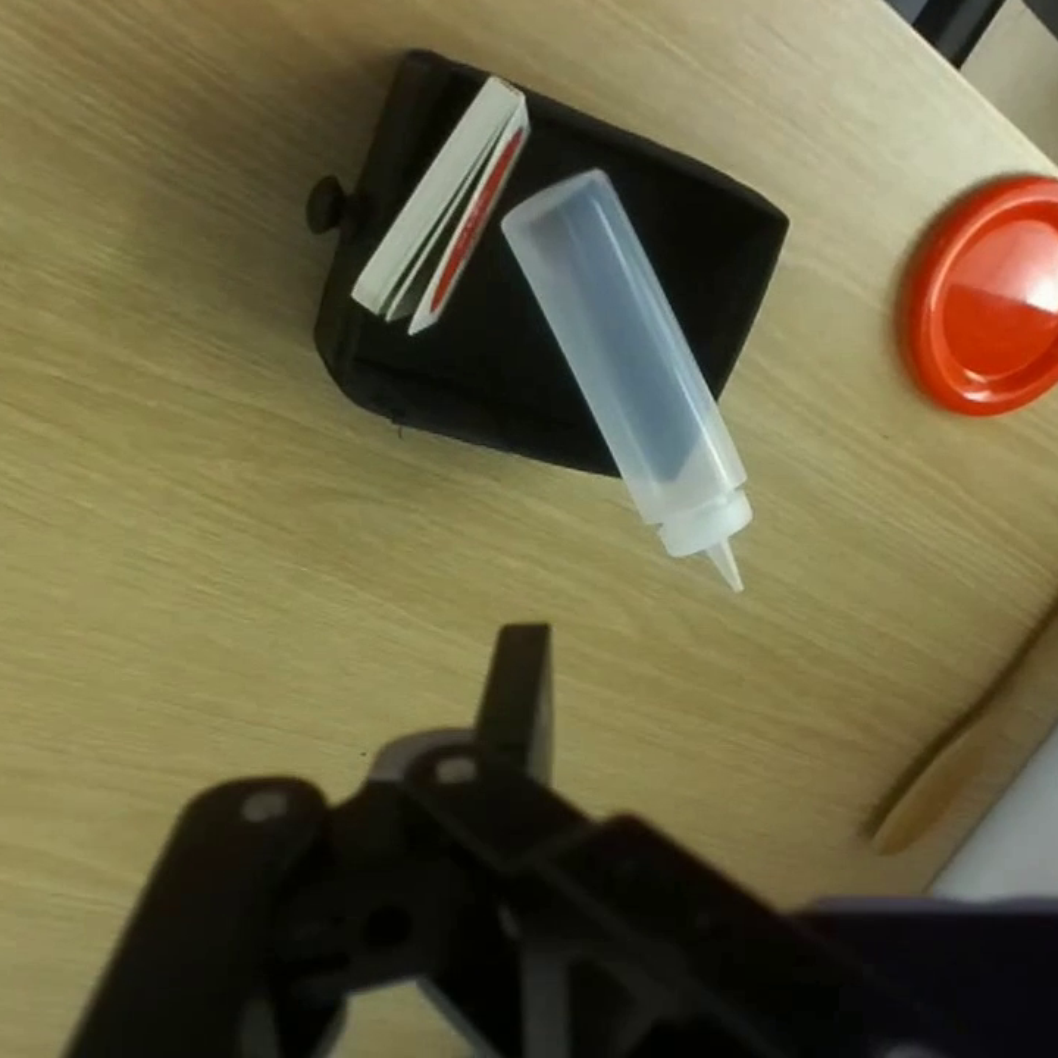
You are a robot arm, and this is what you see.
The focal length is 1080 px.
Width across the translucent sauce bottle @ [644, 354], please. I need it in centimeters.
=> 5.0 centimeters
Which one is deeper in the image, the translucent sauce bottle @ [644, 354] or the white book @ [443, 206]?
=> the translucent sauce bottle
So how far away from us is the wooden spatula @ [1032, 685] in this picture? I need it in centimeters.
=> 75.7 centimeters
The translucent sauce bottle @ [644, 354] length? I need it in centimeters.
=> 19.4 centimeters
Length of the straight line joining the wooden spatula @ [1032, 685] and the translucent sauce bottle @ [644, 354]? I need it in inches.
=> 17.7 inches
